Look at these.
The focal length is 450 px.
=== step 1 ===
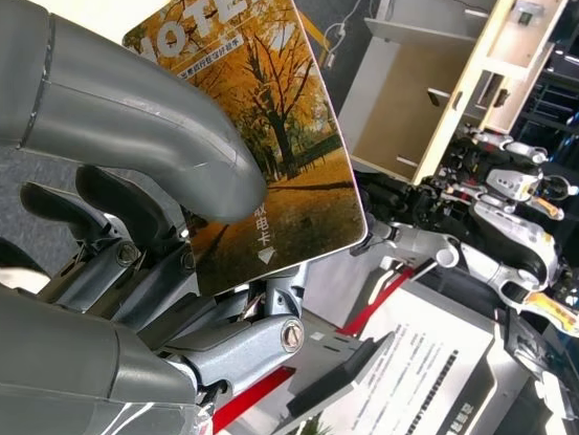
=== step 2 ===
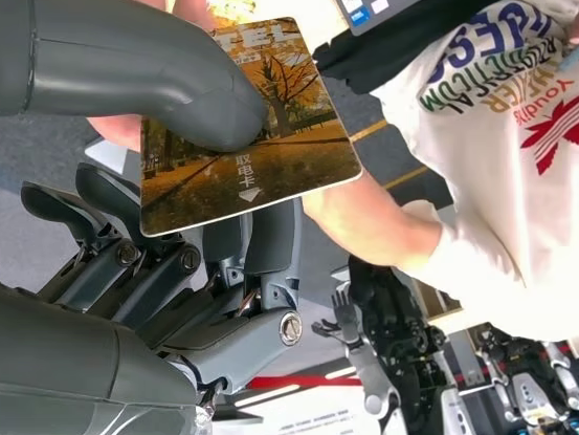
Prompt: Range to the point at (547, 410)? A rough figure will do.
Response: ~12 feet

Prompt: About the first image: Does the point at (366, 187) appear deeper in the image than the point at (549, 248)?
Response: Yes

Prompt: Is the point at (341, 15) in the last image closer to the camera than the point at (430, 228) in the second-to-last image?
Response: Yes

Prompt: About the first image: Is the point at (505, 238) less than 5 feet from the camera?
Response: No

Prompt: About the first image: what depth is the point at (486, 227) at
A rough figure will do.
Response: ~7 feet

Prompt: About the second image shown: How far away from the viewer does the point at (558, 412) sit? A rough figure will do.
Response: ~12 feet

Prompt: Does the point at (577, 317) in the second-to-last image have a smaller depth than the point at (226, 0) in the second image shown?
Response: No

